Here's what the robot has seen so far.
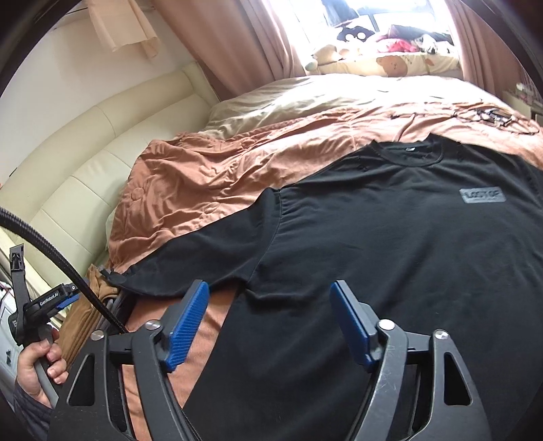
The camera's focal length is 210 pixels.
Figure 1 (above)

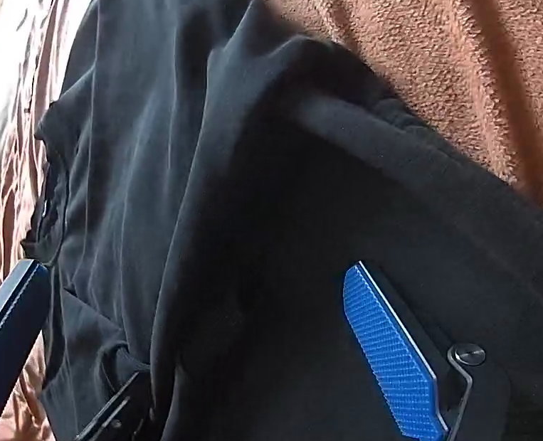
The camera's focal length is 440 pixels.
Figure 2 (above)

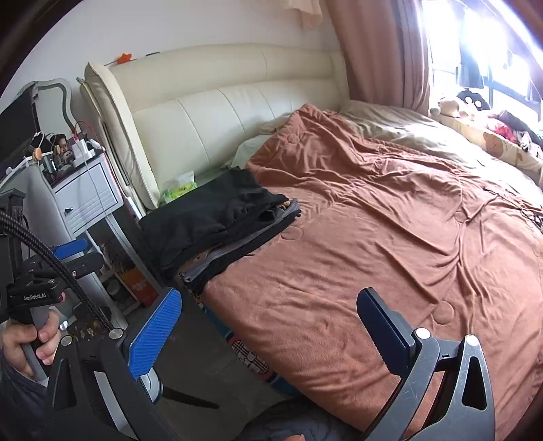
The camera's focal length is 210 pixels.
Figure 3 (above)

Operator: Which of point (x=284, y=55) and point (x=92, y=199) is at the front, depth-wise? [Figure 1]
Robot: Point (x=92, y=199) is closer.
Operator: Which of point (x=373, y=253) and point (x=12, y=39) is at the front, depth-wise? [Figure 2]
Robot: That would be point (x=373, y=253).
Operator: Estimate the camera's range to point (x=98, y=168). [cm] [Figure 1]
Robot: About 71cm.
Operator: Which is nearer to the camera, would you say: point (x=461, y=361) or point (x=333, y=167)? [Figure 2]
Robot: Point (x=461, y=361) is the nearer one.
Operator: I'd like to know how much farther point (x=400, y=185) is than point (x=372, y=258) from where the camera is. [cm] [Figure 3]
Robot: The gap is 21cm.
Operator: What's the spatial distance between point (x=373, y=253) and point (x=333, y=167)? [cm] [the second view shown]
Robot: Around 3cm, point to point.
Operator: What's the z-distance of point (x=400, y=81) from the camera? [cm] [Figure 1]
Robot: Estimated at 85cm.
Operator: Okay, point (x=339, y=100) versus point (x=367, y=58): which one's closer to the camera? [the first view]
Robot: Point (x=339, y=100), by the look of it.
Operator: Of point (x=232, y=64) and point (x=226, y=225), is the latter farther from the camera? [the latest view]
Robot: No
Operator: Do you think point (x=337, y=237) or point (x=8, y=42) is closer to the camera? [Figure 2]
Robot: Point (x=337, y=237) is closer.
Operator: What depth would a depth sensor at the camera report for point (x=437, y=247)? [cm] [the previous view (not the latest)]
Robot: Roughly 12cm.
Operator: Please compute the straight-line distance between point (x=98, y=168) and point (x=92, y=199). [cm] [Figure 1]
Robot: roughly 16cm
